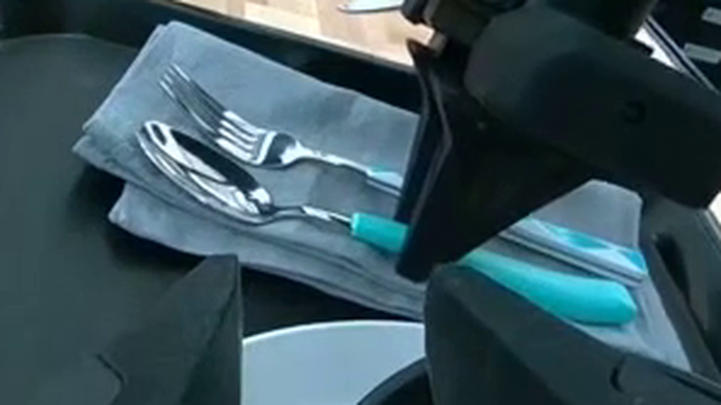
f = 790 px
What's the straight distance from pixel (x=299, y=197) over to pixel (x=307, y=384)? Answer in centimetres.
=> 9.4
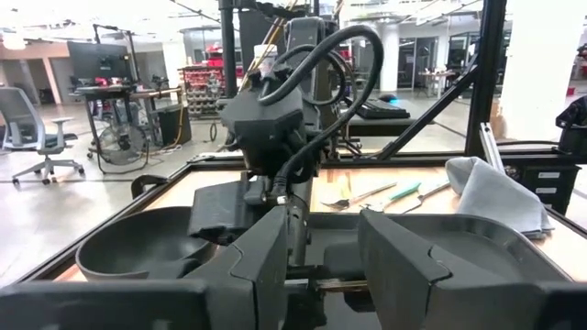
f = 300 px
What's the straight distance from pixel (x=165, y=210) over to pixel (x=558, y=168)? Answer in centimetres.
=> 85.6
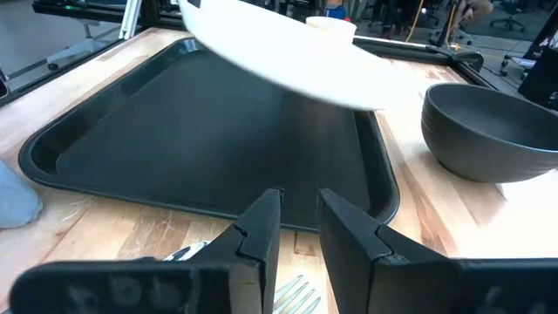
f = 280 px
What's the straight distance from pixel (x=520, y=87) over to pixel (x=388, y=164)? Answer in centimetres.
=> 377.8
